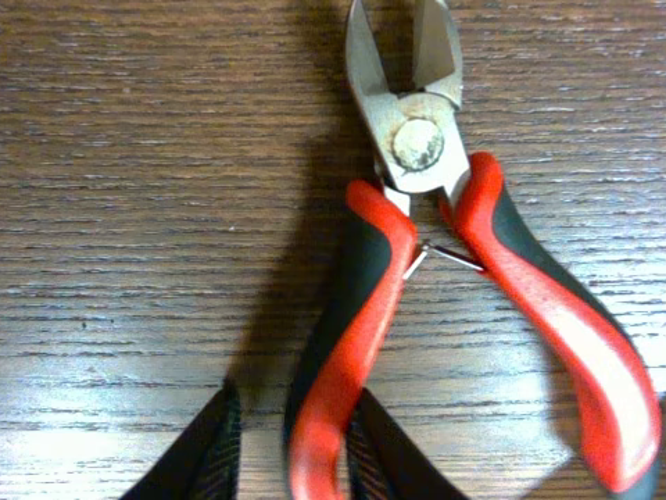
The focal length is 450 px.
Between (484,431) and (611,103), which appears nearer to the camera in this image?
(611,103)

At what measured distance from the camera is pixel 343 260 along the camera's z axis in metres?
0.079

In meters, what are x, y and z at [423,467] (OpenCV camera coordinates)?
(0.012, 0.030, 0.062)

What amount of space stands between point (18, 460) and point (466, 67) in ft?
0.403

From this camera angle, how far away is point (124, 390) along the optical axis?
0.091 meters

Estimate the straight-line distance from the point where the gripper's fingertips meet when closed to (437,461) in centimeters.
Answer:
3.6

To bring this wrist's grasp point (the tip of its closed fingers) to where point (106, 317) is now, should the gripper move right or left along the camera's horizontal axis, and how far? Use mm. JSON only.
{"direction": "left", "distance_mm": 36}

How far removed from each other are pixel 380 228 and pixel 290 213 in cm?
1.8

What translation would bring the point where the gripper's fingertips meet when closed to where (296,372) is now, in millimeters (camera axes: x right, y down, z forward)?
(2, -11, -11)

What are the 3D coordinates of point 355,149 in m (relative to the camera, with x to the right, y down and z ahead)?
(0.004, -0.017, 0.078)

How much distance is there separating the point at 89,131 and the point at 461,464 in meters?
0.103

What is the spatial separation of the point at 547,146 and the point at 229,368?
2.86 inches

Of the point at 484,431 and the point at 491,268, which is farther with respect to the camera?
the point at 484,431

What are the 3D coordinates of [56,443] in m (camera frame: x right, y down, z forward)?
(-0.062, 0.043, 0.095)

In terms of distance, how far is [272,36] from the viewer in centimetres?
7.1

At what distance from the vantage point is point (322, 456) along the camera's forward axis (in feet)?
0.268

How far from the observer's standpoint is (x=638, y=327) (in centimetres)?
9.4

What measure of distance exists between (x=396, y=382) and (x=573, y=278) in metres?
0.039

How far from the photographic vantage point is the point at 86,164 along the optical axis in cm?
7.6

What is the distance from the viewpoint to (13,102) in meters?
0.071

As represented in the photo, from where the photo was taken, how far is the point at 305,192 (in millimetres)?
80

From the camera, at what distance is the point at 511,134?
7.9 centimetres
